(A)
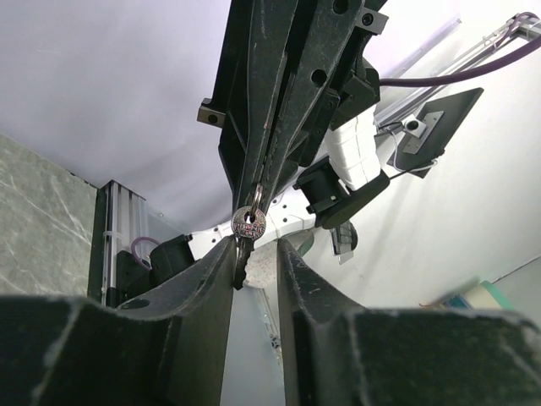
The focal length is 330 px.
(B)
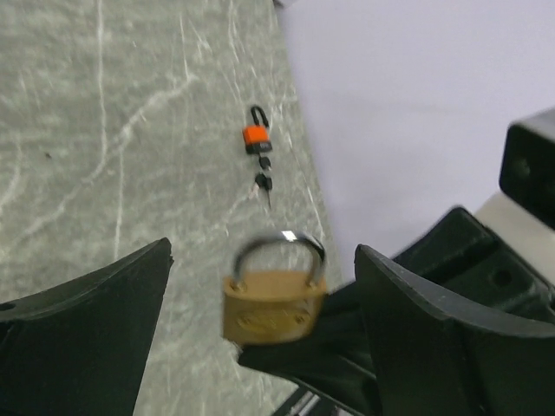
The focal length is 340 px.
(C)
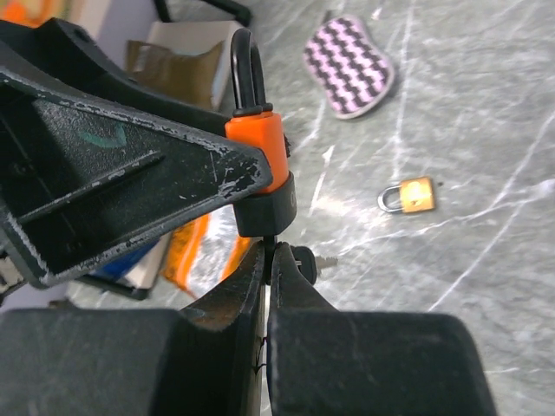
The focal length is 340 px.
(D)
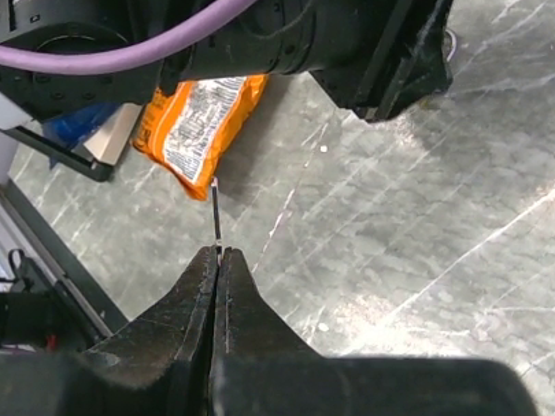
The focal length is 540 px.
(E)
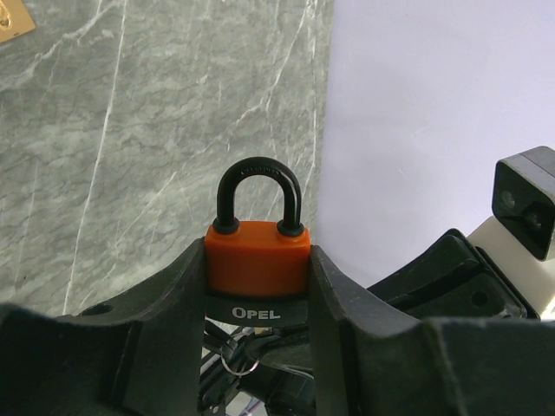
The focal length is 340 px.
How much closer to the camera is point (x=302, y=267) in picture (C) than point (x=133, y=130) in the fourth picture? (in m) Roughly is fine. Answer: 0.44
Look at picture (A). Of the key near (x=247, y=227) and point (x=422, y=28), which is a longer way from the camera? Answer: point (x=422, y=28)
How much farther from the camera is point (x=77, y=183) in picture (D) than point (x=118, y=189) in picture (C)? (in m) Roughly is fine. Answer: 0.56
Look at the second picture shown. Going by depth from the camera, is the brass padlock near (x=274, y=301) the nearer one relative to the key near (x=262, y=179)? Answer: yes
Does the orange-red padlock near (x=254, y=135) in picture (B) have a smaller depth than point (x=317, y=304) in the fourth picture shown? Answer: no
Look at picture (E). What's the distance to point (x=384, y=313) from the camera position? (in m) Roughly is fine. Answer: 0.08
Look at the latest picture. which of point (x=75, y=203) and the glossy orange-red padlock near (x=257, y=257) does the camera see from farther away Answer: point (x=75, y=203)
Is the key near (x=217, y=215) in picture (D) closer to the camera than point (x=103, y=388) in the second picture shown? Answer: no
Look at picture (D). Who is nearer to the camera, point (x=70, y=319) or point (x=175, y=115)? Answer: point (x=175, y=115)
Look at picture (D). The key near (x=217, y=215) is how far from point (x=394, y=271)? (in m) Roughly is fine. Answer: 0.18
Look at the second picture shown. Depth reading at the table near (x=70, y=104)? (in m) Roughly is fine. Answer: 0.36
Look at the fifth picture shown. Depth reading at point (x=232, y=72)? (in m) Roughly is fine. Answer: 0.38
